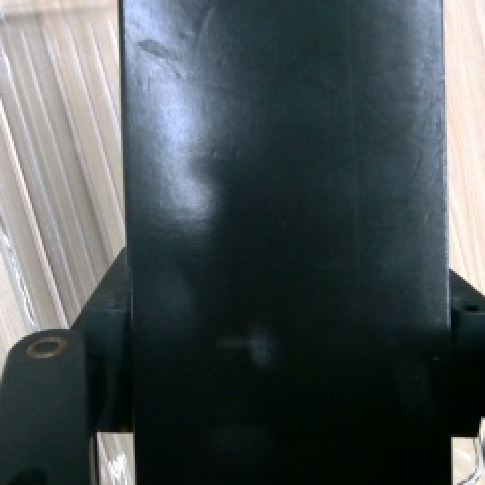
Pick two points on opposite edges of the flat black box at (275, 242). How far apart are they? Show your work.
Physical size ≈ 5.0 cm
Opposite edges: (128, 245), (445, 239)
Size in the image = √((445 - 128)² + (245 - 239)²) = 317 px
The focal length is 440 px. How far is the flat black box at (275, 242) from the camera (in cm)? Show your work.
Distance from the camera = focal length · physical size / size in the image = 440 · 5.0 / 317 = 6.9 cm
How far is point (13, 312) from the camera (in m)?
0.204
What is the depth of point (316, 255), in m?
0.068
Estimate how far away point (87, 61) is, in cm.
21.5
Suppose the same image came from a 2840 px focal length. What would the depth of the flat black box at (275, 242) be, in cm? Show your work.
Distance from the camera = focal length · physical size / size in the image = 2840 · 5.0 / 317 = 44.8 cm
